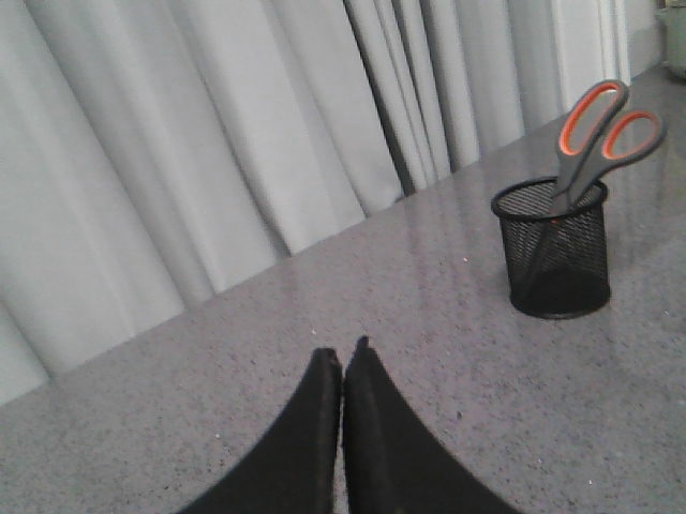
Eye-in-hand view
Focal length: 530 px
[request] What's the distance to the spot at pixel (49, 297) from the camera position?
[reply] 55.8 cm.
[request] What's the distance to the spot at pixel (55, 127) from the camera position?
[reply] 52.1 cm.
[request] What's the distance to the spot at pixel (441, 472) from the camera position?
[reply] 6.9 cm.
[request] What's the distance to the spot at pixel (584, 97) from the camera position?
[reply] 44.2 cm.
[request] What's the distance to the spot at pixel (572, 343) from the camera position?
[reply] 40.5 cm.
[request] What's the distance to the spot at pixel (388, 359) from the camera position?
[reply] 44.5 cm.
